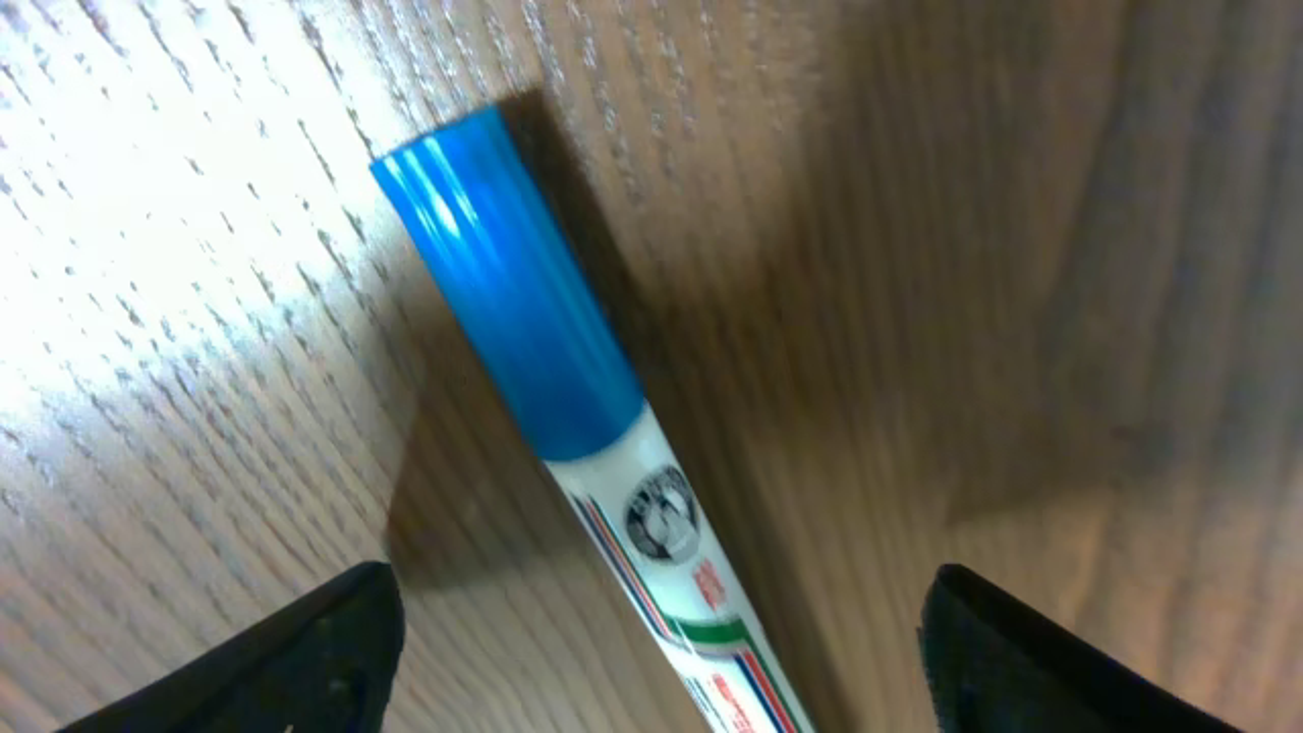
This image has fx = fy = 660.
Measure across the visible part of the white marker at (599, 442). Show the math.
Physical size ≈ 1.4 cm
Edges: (549, 468), (652, 415)
Size in the image = √((652 − 549)² + (468 − 415)²) = 116 px
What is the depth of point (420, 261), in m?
0.080
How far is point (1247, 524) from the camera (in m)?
0.119
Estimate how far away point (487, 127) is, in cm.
6.5
